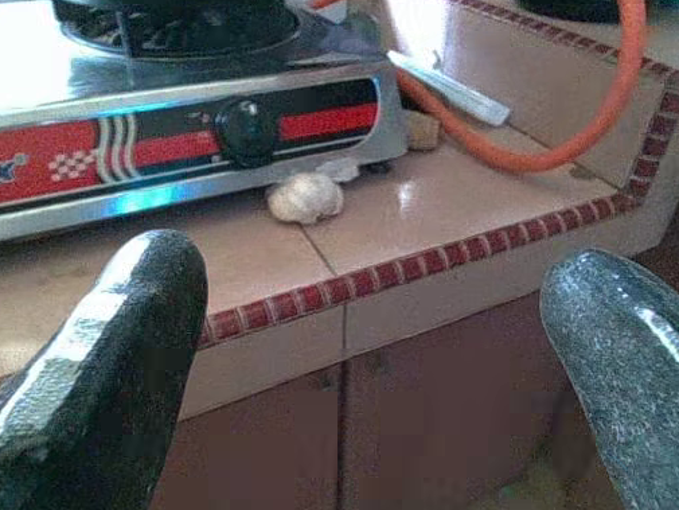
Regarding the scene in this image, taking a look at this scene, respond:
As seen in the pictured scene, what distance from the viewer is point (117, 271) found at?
0.275ft

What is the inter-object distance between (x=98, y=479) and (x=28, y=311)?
0.306m

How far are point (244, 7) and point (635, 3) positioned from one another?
0.289 metres

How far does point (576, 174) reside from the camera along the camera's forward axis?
1.568 ft

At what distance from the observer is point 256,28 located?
44.5 cm

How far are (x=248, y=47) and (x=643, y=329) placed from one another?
0.427 meters

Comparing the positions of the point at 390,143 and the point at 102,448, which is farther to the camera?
the point at 390,143

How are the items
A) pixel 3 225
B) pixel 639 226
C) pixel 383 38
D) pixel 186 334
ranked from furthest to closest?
pixel 383 38, pixel 639 226, pixel 3 225, pixel 186 334

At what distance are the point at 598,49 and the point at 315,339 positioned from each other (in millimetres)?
345

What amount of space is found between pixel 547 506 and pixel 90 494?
38.27 inches

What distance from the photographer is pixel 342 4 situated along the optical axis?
2.478 feet

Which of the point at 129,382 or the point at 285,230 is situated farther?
the point at 285,230

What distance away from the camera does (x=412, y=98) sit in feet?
1.696

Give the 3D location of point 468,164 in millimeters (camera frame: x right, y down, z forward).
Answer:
(115, -80, 482)

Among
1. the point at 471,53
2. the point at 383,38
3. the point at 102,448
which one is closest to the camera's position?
the point at 102,448

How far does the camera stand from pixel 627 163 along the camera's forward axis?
44.9 centimetres

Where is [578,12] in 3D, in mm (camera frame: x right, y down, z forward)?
(232, -235, 518)

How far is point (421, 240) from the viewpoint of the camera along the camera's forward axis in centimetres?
39.5

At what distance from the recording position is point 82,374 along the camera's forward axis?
6.2 cm

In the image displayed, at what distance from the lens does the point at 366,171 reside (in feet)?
1.532

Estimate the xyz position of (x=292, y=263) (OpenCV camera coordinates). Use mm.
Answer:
(-32, 5, 369)

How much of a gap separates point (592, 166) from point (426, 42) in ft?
0.890

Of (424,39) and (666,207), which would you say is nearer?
(666,207)
